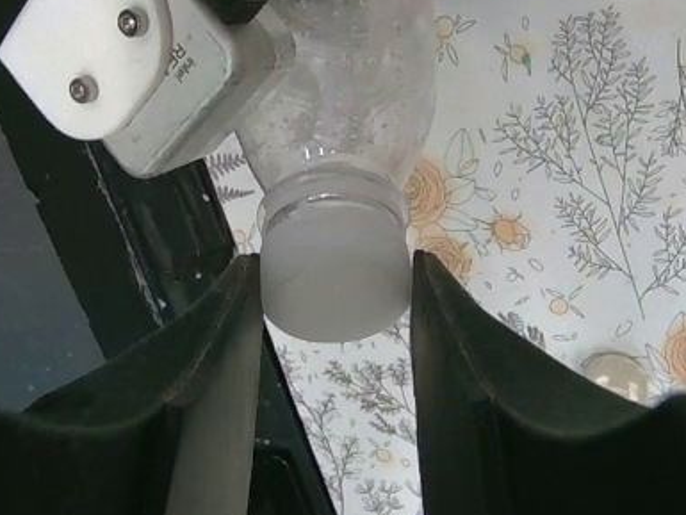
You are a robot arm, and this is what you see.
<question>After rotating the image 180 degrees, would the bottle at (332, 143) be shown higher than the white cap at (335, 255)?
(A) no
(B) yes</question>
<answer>(A) no</answer>
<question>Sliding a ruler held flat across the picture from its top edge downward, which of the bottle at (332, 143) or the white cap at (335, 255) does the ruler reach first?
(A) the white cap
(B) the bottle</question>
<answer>(B) the bottle</answer>
